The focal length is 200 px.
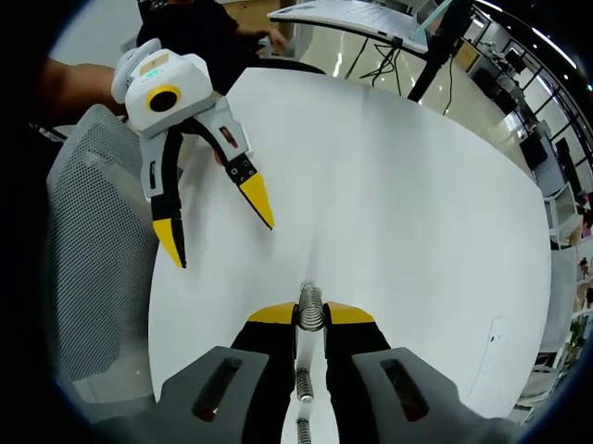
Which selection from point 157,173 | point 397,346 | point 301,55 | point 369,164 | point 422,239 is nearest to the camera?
point 157,173

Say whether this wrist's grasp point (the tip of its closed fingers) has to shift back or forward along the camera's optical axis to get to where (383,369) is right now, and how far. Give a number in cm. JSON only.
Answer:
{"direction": "back", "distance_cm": 8.2}

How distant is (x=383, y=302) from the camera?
203 millimetres

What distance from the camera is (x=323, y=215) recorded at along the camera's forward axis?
231 mm

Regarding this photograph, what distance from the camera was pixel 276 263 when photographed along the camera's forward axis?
0.688 ft

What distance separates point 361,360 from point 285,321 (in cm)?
4.5

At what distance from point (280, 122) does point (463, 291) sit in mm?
388

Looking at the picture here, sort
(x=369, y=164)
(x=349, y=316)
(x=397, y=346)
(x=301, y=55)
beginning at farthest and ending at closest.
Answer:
1. (x=301, y=55)
2. (x=369, y=164)
3. (x=397, y=346)
4. (x=349, y=316)

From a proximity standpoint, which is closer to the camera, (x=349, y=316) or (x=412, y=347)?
(x=349, y=316)

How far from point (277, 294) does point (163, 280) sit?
148mm

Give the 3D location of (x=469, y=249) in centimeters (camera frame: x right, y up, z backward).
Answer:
(27.1, -4.9, -23.3)

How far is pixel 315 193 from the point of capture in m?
0.24

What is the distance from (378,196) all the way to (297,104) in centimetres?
20.0

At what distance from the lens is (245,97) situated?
0.944ft

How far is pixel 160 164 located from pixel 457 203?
1.326 ft

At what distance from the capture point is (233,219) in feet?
0.73

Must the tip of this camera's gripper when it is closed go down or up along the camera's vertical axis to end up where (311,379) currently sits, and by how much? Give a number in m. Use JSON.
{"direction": "down", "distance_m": 0.122}

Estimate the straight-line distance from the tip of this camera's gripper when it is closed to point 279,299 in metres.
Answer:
0.08

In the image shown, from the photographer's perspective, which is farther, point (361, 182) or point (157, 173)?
point (361, 182)

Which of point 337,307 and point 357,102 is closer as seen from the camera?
point 337,307

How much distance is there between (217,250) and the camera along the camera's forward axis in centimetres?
20.9

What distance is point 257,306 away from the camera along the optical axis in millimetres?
193

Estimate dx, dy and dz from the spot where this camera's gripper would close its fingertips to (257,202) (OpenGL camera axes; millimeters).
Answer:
(-43, 76, -34)

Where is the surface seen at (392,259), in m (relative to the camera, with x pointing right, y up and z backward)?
(0.109, -0.049, -0.220)

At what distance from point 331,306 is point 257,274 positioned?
122mm

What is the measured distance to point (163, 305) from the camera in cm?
18.1

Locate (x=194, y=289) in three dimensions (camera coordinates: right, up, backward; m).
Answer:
(-0.128, -0.083, -0.192)
